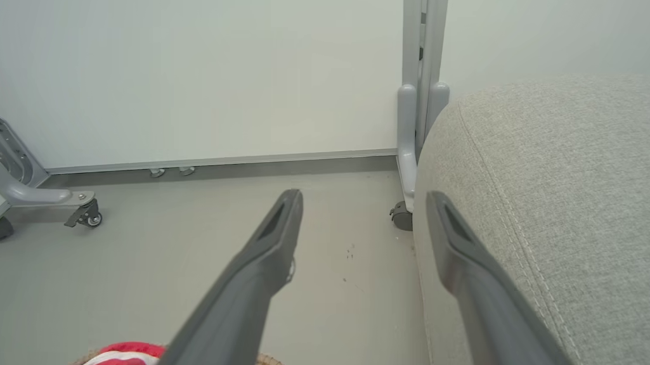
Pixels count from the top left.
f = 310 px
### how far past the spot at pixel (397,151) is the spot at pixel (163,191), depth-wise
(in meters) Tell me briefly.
The spot at pixel (163,191) sits 0.129 m further back.

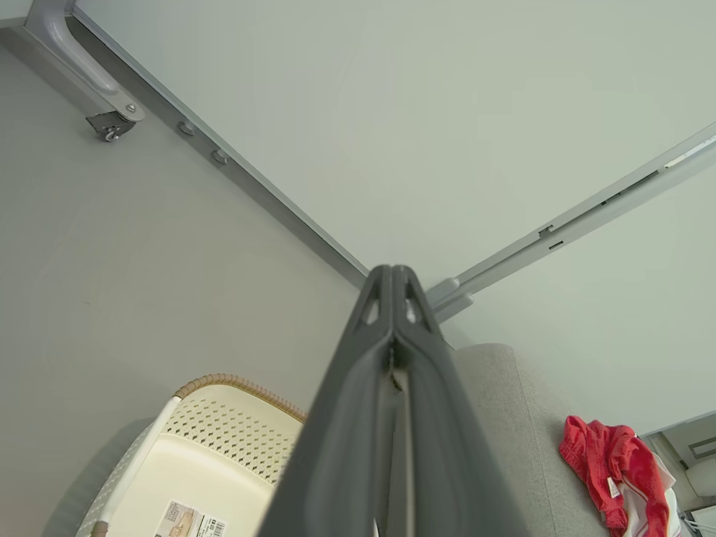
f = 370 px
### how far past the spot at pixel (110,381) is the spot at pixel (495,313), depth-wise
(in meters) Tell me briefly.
The spot at pixel (495,313) sits 0.496 m further back.

